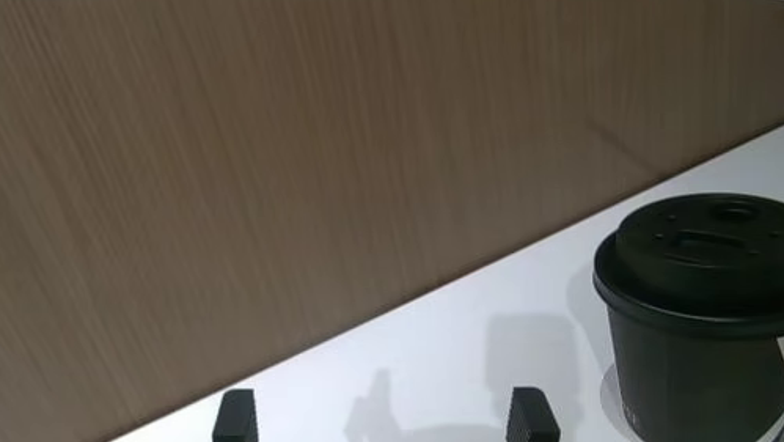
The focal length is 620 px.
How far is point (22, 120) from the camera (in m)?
0.299
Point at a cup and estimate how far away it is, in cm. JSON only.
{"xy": [723, 334], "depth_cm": 21.6}
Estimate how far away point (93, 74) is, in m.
0.306
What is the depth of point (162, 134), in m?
0.331
